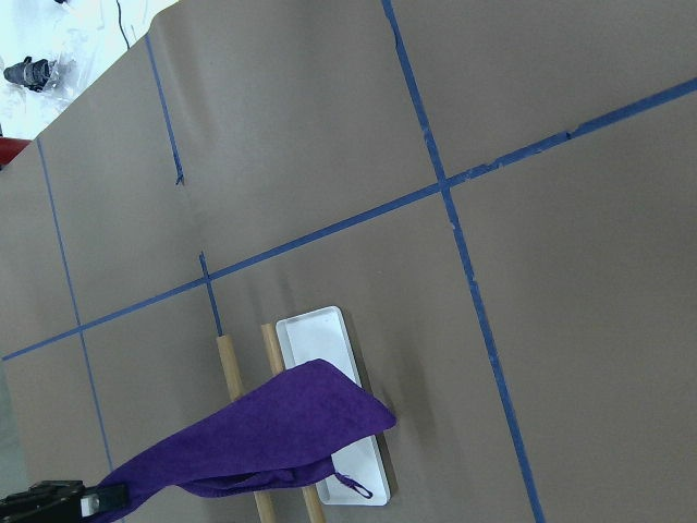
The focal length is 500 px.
**Which object has the greater depth, pixel (x=133, y=86) or pixel (x=603, y=371)?**
Pixel (x=133, y=86)

**Pixel (x=284, y=292) and pixel (x=486, y=243): which of them is farther from the lens?**
Pixel (x=284, y=292)

**Distance between pixel (x=66, y=83) and pixel (x=603, y=371) please
Answer in cm.**
118.2 centimeters

**Find the depth of pixel (x=41, y=182). Answer in cm.**
103.5 centimeters

